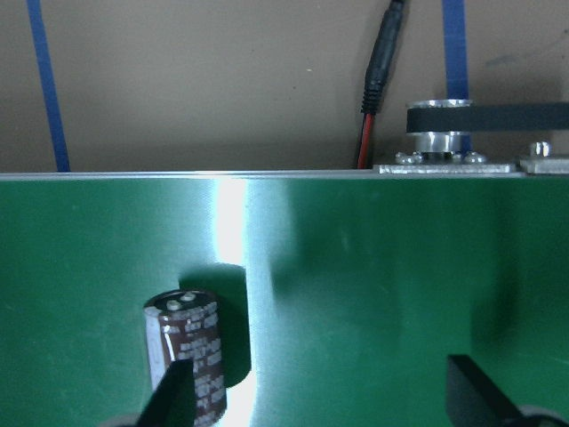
<question>is the gripper right of the capacitor
Return a boolean.</question>
<answer>True</answer>
<question>What's the depth to the capacitor?</question>
<answer>About 169 mm.</answer>
<question>In the camera on the hand, the capacitor is how much up or down from the gripper center line?</question>
<answer>Up by 9 mm.</answer>
